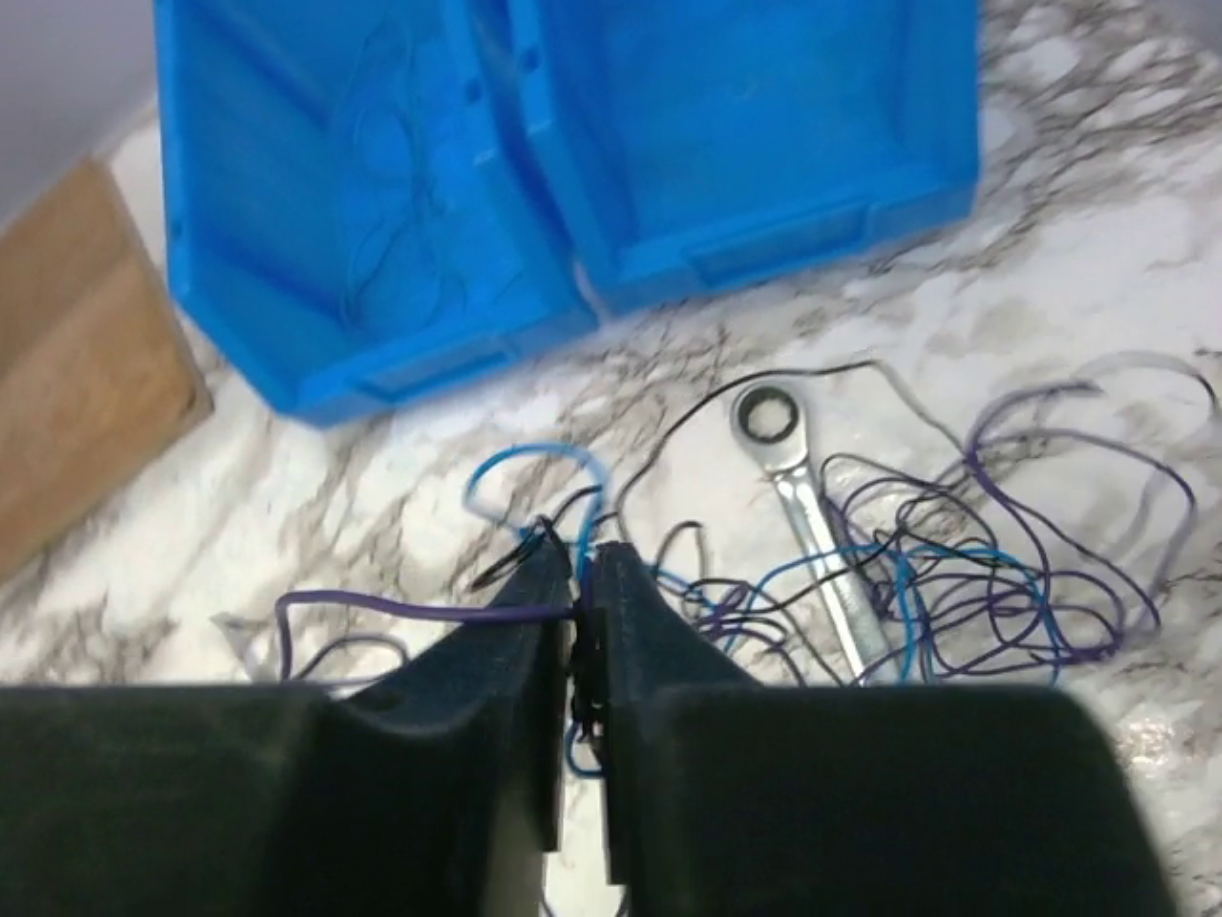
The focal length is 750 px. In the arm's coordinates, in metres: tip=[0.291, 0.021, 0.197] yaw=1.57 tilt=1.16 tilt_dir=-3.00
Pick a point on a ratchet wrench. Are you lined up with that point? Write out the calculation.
Ratchet wrench: at (806, 501)
Where the gripper would land, going straight down: (739, 615)
Offset right in the image ≈ 0.031 m
Offset up in the image ≈ 0.046 m
Image right, in the arm's axes = (cos(yaw), sin(yaw)) = (cos(1.57), sin(1.57)) = (0.001, 1.000)
Image up, in the arm's axes = (-sin(yaw), cos(yaw)) = (-1.000, 0.001)
Move = offset right × image right + offset up × image up = 0.031 × (0.001, 1.000) + 0.046 × (-1.000, 0.001) = (-0.046, 0.031) m
Target = tip + move = (0.291, 0.021) + (-0.046, 0.031) = (0.245, 0.052) m
Distance to move = √((-0.046)² + 0.031²) = 0.055 m
Lined up (within 0.02 m)? 0.055 ≥ 0.02, so no
